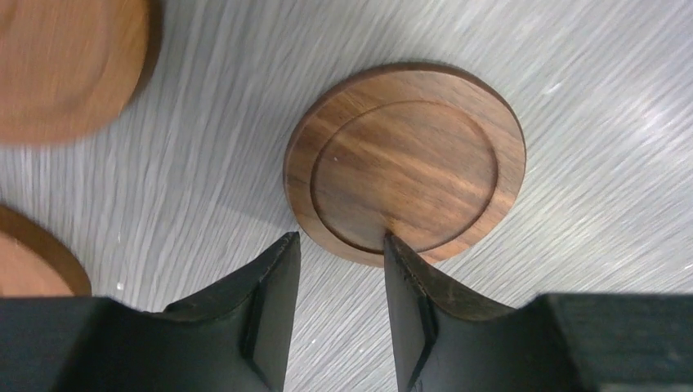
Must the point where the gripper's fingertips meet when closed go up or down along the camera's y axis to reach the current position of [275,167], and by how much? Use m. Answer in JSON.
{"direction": "up", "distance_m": 0.030}

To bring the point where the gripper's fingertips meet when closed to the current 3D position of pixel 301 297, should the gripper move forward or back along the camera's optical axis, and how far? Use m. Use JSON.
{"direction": "forward", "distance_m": 0.034}

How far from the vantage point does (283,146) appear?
130mm

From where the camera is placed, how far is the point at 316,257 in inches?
6.50

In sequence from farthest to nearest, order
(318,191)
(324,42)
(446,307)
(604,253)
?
(604,253) > (318,191) > (324,42) > (446,307)

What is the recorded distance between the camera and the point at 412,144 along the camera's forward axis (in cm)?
11.9

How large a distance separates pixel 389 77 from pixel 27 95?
0.113 metres

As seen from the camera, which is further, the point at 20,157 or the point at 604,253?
the point at 604,253

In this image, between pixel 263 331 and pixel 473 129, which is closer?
pixel 263 331

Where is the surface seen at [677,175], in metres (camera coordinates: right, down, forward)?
(0.131, -0.009, 0.138)

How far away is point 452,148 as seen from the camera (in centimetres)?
12.1

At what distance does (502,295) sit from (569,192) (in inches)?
2.62

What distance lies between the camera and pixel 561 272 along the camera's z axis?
0.564 feet

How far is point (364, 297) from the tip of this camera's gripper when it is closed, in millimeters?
49

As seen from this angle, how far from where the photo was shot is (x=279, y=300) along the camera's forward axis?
102 millimetres

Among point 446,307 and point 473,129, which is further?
point 473,129

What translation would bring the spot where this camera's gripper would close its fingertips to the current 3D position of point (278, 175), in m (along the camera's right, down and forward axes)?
(-0.024, -0.027, -0.012)

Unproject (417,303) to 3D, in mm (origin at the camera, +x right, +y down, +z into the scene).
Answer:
(15, 23, 76)

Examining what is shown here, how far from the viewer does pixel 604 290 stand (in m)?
0.180

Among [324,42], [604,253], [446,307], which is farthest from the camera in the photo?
[604,253]

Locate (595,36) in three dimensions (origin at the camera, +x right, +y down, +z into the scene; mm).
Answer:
(76, -50, 107)

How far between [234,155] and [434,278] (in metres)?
0.084

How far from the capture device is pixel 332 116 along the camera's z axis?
113 millimetres

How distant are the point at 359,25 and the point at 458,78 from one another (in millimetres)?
34

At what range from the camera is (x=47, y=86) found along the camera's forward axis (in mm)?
107

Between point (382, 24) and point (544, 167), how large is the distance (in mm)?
83

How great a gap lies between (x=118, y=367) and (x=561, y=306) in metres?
0.045
